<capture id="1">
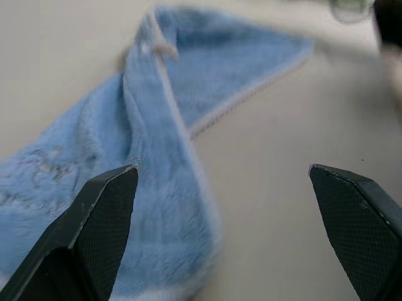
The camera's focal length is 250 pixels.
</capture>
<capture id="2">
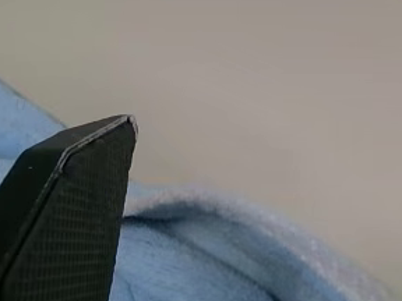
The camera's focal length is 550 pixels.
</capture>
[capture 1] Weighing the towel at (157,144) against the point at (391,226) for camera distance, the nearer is the point at (391,226).
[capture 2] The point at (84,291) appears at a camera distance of 8.1 centimeters.
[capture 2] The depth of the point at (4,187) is 7.4 centimeters.
